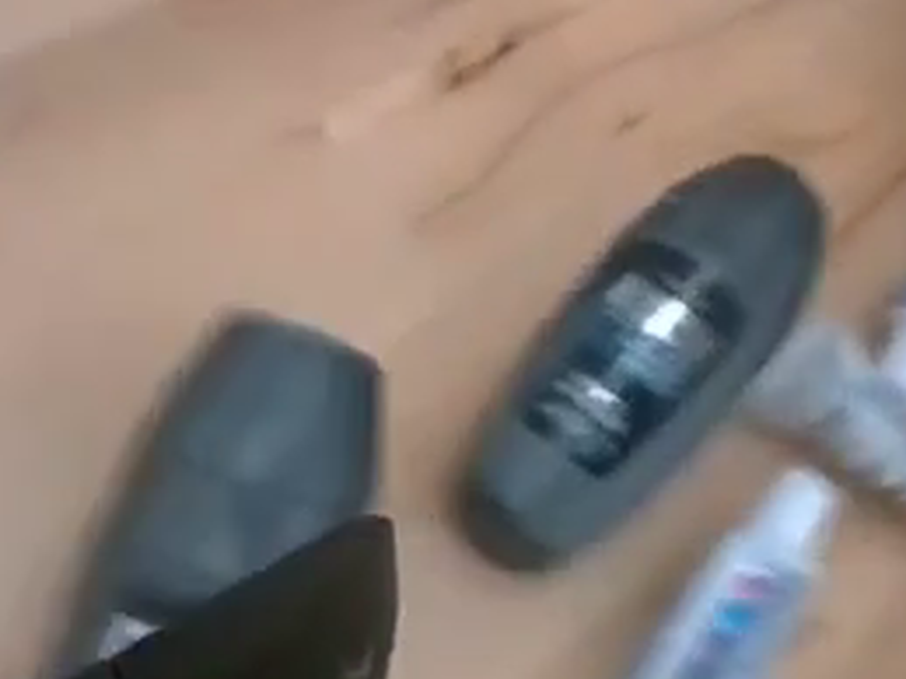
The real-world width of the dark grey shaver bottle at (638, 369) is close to 0.04 metres.
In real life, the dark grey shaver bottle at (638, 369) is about 0.11 metres long.
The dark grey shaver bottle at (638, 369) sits 0.23 metres from the camera.
